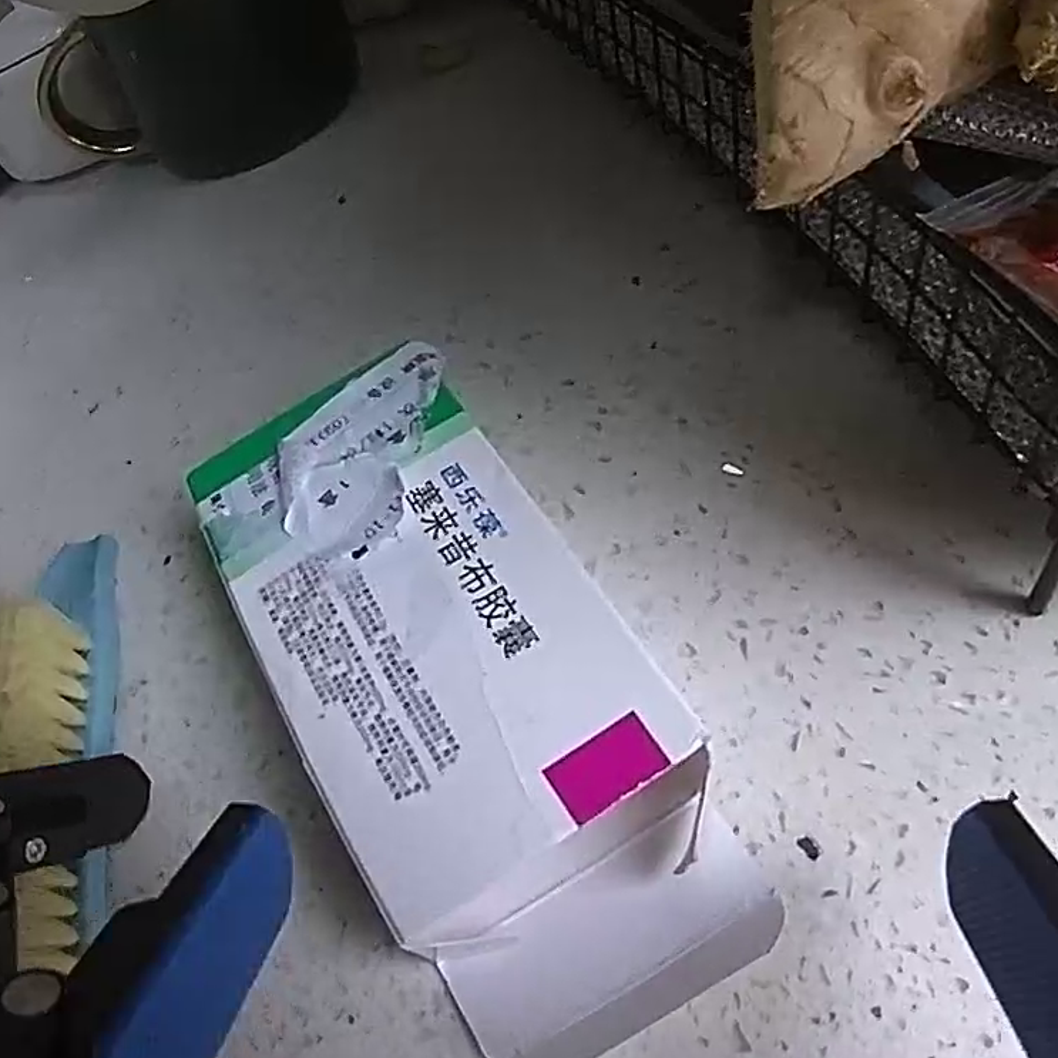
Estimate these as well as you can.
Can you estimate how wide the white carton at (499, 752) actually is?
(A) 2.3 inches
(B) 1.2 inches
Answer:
A
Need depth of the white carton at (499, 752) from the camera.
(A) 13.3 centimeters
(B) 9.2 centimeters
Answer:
A
